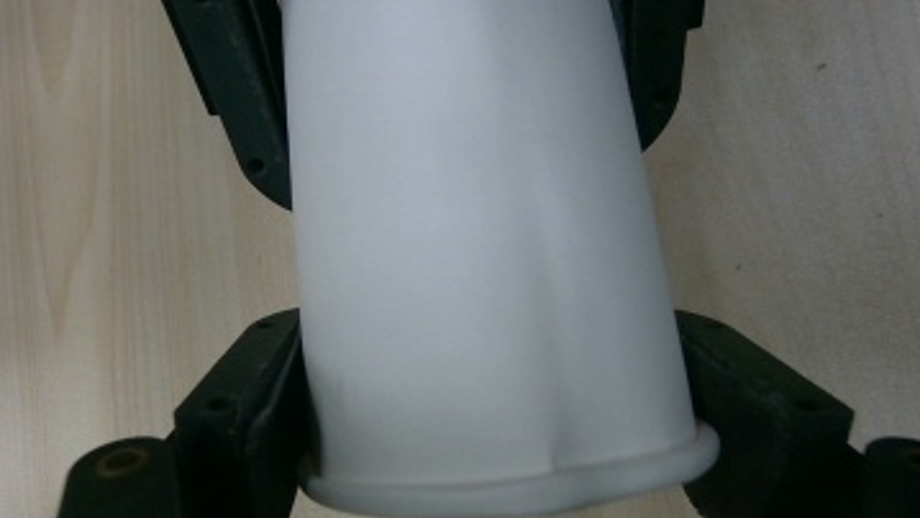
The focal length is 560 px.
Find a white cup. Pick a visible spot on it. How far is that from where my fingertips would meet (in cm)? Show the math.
Where the fingertips would meet: pixel (488, 337), depth ≈ 11.2 cm
White cup: pixel (493, 342), depth ≈ 6.2 cm
Forward = object depth - fingertip depth = 6.2 - 11.2 = -5.0 cm
Right of the fingertips ≈ -0.4 cm
Down from the fingertips ≈ -0.2 cm
Total distance = √(forward² + right² + down²) = √((-5.0)² + (-0.4)² + (-0.2)²) = 5.0 cm
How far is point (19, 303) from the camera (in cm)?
18.7
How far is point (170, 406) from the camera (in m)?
0.169
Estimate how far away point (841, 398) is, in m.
0.127
